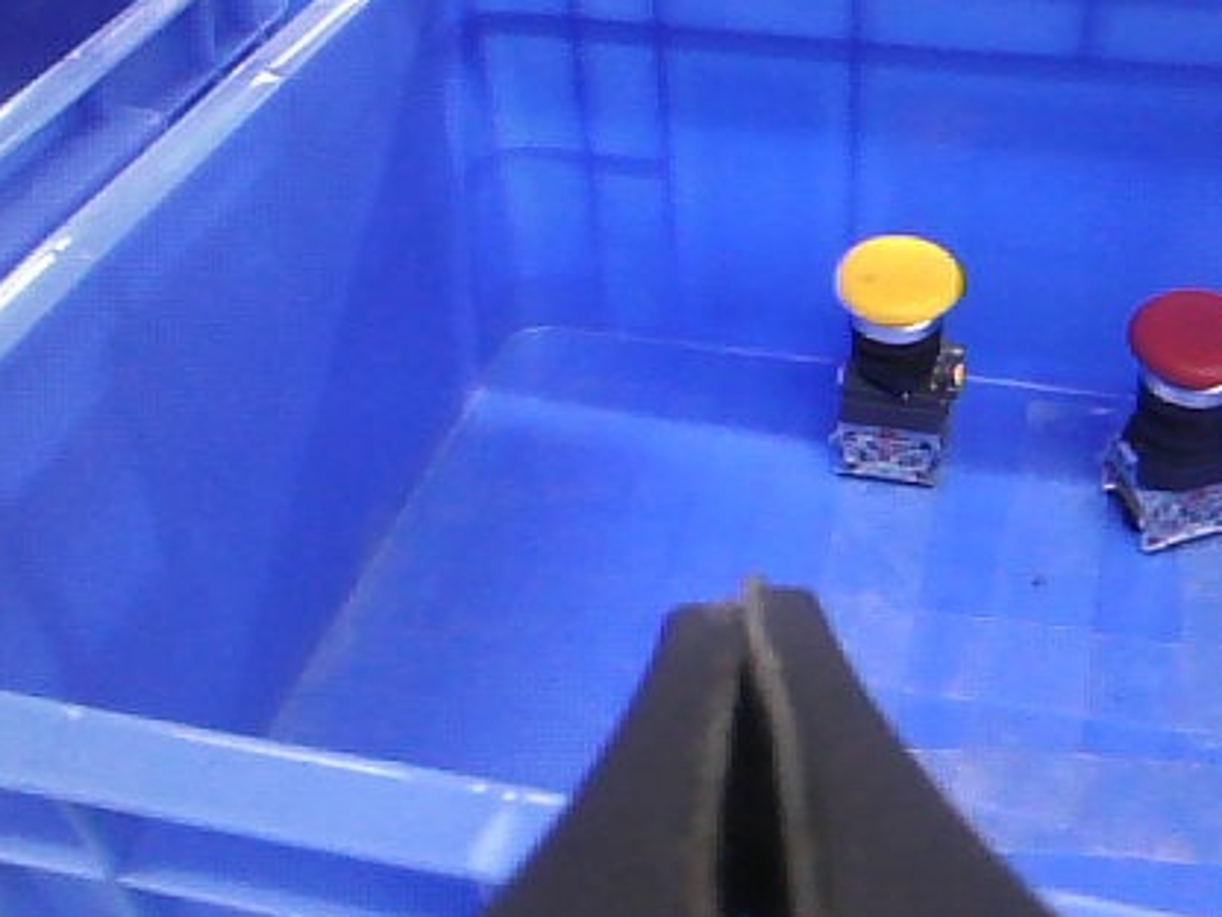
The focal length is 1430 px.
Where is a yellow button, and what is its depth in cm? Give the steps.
Pixel: (897, 283)
Opposite edges: (838, 282), (962, 282)
Span in the image = 962 - 838 = 124 px
True span: about 3.6 cm
Distance from the camera = focal length * true span / span in the image = 1430 * 3.6 / 124 = 41.5 cm
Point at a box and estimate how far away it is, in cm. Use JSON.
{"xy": [207, 668], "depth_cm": 35.7}
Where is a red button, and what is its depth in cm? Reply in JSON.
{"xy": [1191, 336], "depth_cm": 39.9}
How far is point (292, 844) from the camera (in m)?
0.192
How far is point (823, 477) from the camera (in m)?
0.465
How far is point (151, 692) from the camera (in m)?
0.335
